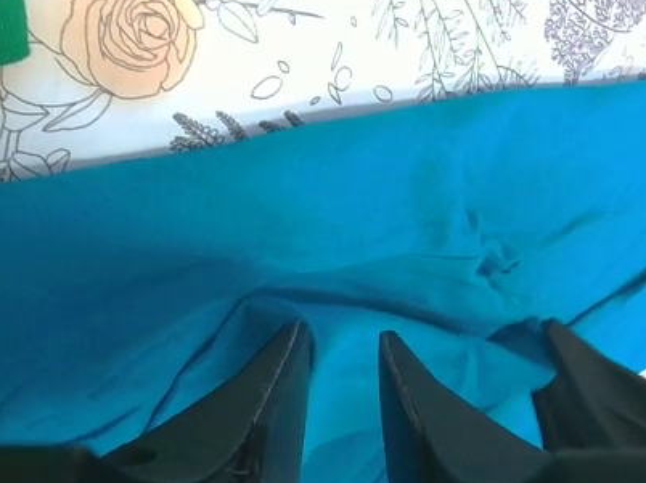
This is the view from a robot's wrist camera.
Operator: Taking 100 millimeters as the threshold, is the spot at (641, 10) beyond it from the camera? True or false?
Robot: True
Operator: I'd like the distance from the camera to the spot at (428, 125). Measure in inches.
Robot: Its depth is about 7 inches.
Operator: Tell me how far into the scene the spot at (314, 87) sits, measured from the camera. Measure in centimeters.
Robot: The depth is 16 centimeters.
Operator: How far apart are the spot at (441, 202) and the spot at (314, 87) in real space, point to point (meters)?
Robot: I get 0.05 meters.
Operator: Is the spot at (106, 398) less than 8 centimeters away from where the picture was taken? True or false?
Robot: False
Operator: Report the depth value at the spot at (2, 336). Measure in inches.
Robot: Approximately 5 inches.
